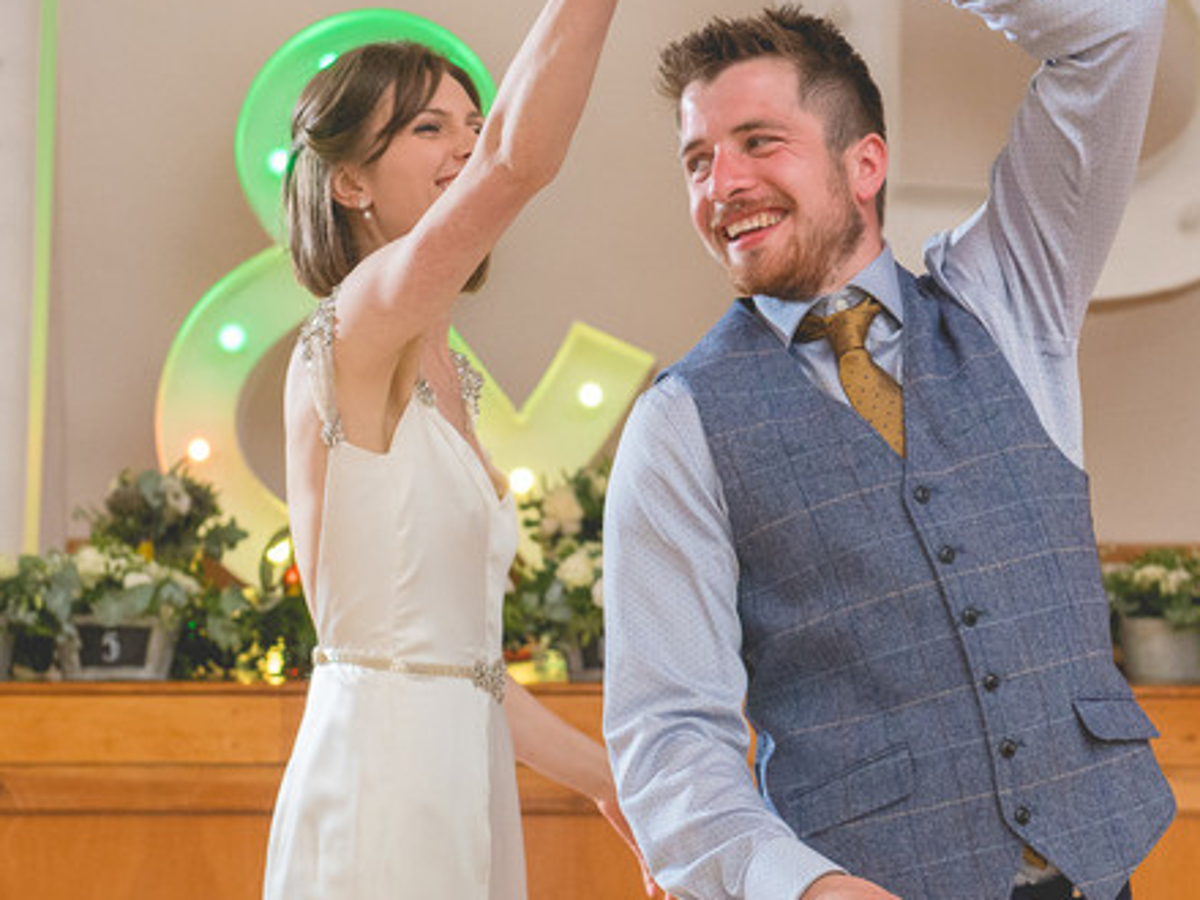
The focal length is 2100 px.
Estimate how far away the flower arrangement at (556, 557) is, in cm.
372.1
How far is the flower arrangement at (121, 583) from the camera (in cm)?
357.8
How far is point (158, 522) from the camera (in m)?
4.051
